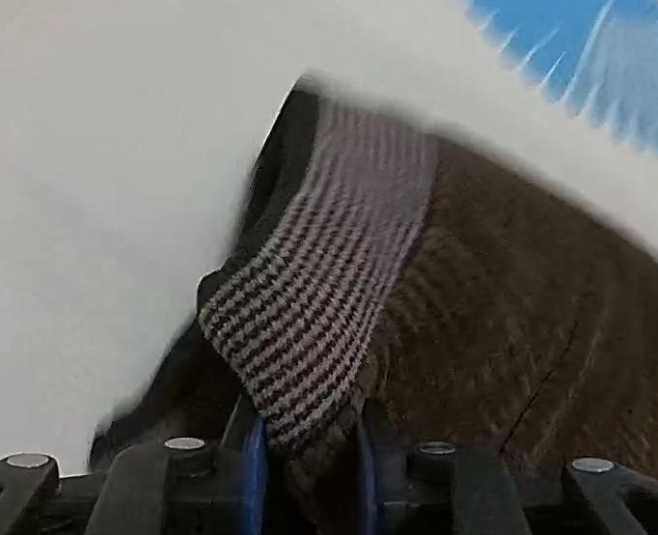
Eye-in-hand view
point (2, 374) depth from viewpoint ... 22.2 cm
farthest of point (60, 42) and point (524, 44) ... Point (524, 44)
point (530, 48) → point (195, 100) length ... 18.5 cm
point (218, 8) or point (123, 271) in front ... Point (123, 271)
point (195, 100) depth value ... 27.9 cm
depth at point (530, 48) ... 35.7 cm
